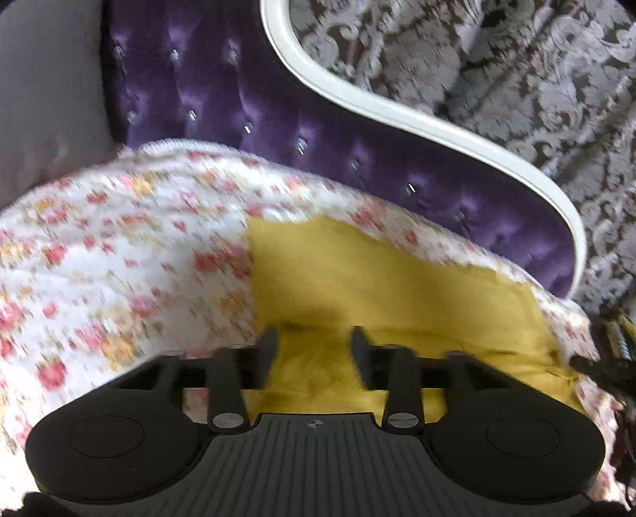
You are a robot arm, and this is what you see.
Query: Tell me the distance from the camera to point (331, 337). (in m) Just the number.
Result: 0.232
Query: Point (432, 343) or point (369, 159): which one is nearer the camera?
Result: point (432, 343)
Query: i need the depth for point (468, 441)
(in m) Just the number.
Result: 0.049
Query: Checking: how far is point (296, 353) from my camera right now in m? Just the number.
Result: 0.211
Query: Can you estimate how far point (296, 353) is from point (331, 337) in m? Just the number.
Result: 0.035
Query: Which object has the greater depth, point (113, 96) or point (139, 315)?
Result: point (113, 96)
Query: What is the Euclidean distance between point (113, 96) and point (369, 159) in m? Just the number.
Result: 0.437
Query: How far does point (139, 315) sit from point (432, 343) in m? Just the number.
Result: 0.259
